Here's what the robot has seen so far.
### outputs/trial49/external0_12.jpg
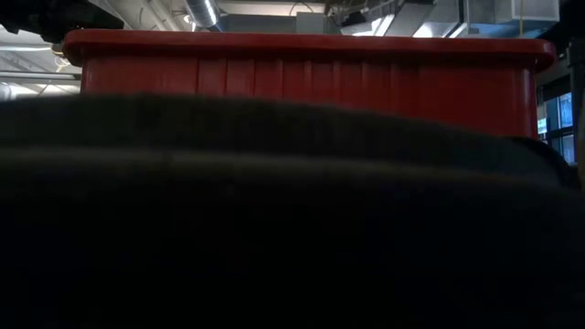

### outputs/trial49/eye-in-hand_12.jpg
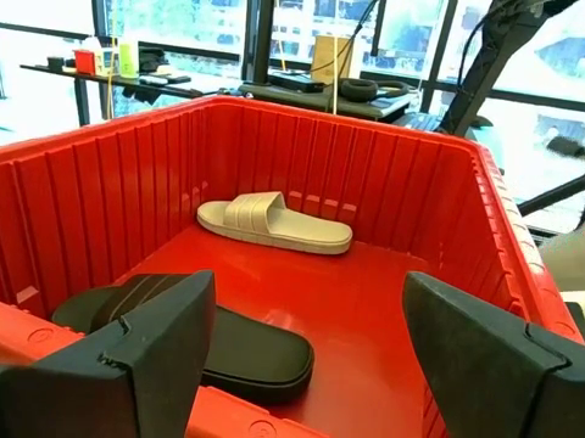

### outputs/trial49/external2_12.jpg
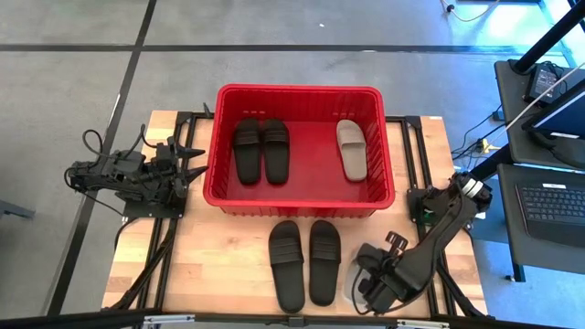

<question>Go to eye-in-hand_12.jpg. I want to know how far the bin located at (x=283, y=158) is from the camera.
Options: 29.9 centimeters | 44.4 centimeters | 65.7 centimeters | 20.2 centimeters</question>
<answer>65.7 centimeters</answer>
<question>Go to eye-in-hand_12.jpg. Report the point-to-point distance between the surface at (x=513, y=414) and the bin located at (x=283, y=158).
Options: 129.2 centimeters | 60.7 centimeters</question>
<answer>60.7 centimeters</answer>
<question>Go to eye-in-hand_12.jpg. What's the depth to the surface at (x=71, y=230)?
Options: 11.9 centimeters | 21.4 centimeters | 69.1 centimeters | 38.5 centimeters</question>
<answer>38.5 centimeters</answer>
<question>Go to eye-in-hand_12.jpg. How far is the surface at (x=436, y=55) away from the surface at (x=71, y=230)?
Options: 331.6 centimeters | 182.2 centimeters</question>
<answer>331.6 centimeters</answer>
